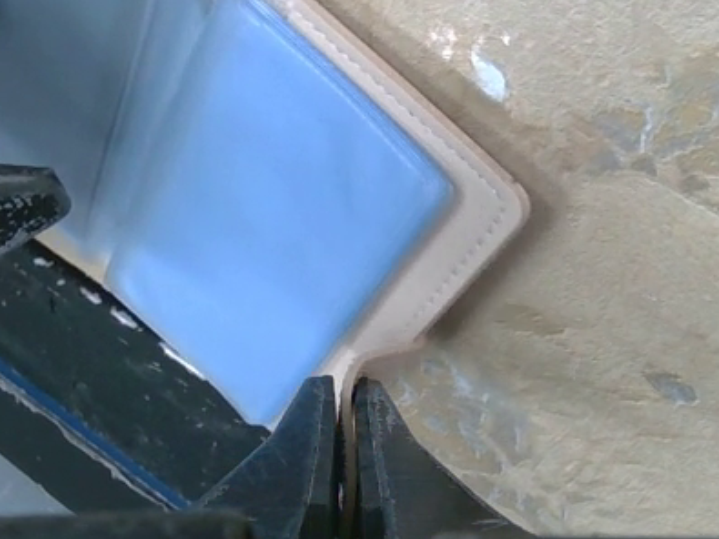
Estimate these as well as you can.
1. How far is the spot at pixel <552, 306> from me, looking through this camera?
It's about 14.5 centimeters away.
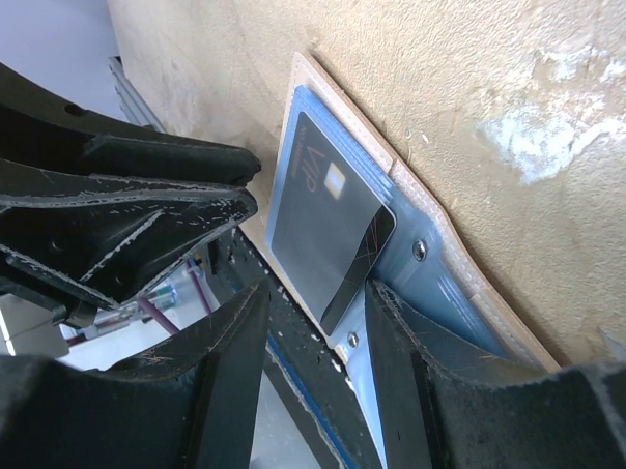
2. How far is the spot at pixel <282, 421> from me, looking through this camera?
It's about 32.3 centimeters away.
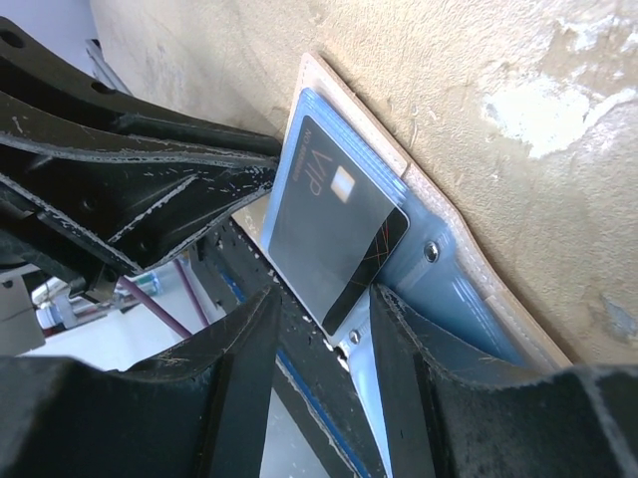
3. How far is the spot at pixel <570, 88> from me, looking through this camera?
It's about 7.7 centimeters away.
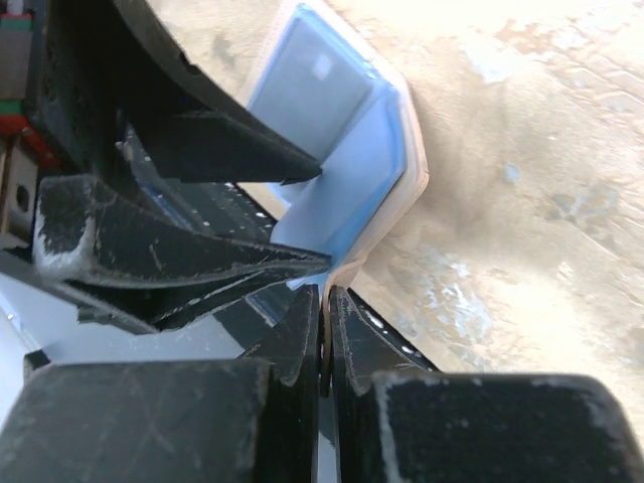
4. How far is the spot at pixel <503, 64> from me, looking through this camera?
It's about 16.1 centimeters away.
